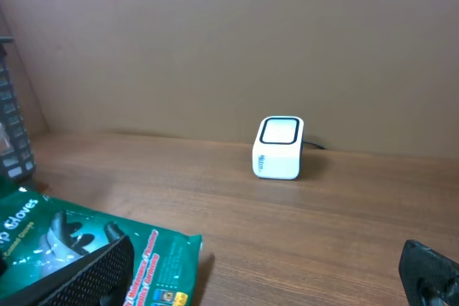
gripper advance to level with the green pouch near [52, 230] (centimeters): 14.4
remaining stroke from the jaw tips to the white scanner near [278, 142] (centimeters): 41.3
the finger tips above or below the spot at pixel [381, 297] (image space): above
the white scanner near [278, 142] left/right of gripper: right
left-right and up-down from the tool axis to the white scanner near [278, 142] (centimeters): right by 1.9, down by 13.1
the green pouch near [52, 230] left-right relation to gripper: left
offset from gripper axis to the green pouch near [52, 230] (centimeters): left by 21.6, down by 11.5
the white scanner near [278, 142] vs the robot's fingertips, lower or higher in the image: higher
